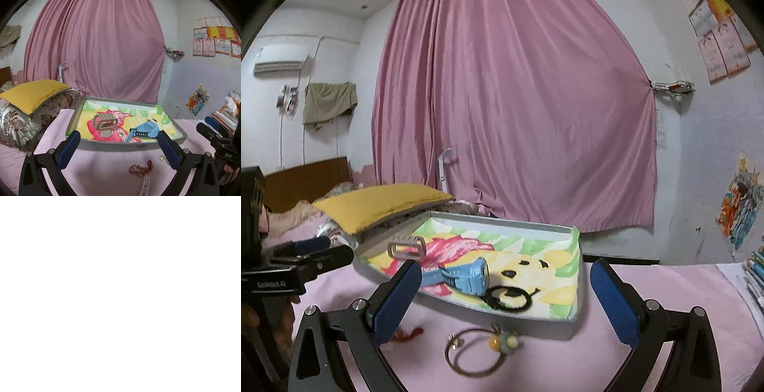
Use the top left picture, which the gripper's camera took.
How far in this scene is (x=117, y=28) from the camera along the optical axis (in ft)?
3.139

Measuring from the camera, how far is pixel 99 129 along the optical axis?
8.73 inches

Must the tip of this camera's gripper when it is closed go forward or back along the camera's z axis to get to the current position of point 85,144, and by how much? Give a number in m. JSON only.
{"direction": "forward", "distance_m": 0.039}

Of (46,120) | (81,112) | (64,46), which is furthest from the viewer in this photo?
(64,46)

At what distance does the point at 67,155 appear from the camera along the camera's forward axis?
68 mm

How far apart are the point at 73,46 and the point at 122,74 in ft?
2.763

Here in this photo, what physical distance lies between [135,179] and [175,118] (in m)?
1.373

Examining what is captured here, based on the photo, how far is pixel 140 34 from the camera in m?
1.017

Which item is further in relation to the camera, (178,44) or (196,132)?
(178,44)

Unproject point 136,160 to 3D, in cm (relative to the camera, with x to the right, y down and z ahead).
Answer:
(3.9, 12.4, 18.0)

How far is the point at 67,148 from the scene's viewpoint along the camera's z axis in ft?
0.230

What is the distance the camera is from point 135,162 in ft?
0.572

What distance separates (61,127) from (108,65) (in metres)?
1.153

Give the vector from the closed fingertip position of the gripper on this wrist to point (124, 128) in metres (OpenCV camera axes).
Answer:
(0.017, 0.038, 0.150)

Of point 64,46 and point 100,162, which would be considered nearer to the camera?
point 100,162

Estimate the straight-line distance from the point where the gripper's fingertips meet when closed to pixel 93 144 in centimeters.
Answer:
7.8

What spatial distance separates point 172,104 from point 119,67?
3.330ft

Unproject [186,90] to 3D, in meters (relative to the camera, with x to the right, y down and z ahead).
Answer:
(0.952, -0.214, 1.040)

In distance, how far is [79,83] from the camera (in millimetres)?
1262

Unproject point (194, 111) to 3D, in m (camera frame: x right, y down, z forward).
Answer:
(0.944, 0.074, 0.867)

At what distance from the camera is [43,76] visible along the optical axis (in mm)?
1087

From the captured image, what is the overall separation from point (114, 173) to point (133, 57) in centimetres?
131.4

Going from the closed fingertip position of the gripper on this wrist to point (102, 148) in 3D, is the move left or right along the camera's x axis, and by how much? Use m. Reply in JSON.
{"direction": "left", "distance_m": 0.034}

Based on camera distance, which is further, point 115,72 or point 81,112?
point 115,72

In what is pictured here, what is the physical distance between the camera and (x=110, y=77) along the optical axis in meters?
1.276

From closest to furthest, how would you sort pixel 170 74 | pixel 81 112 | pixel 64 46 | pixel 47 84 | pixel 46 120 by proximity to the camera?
pixel 81 112, pixel 46 120, pixel 47 84, pixel 64 46, pixel 170 74

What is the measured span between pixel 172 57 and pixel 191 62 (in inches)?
16.81
